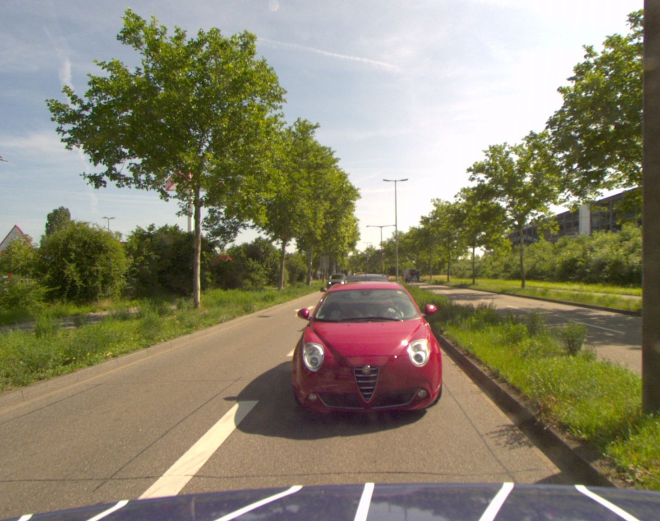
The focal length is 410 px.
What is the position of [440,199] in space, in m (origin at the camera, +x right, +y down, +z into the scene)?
(16.78, -9.07, 60.31)

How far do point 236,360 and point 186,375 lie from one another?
4.07 feet

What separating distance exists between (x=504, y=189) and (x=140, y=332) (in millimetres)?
26412

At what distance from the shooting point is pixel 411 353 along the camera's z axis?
4.30 m

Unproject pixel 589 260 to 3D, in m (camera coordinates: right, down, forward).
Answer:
(27.98, 0.00, 41.43)

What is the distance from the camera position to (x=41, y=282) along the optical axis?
2003cm

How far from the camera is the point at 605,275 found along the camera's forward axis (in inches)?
1442

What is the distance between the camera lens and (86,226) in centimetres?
2032

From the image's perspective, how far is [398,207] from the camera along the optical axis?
123 feet

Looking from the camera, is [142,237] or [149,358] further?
[142,237]

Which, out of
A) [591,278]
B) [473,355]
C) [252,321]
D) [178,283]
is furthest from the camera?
[591,278]

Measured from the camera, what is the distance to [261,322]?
50.2 ft

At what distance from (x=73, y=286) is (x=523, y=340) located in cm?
1997

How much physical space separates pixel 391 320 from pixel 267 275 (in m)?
48.3

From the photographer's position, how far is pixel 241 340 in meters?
11.2

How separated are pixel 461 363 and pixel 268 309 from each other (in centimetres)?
1347

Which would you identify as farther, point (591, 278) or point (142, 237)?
point (591, 278)

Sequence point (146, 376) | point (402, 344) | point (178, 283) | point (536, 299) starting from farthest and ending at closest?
point (178, 283) → point (536, 299) → point (146, 376) → point (402, 344)

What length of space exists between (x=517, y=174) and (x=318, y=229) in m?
16.7

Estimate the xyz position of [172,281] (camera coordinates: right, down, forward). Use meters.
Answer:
(-10.57, 1.45, 29.29)

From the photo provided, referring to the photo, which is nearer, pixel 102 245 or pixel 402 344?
pixel 402 344

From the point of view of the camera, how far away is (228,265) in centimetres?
3850

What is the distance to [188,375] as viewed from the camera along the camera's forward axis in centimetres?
740
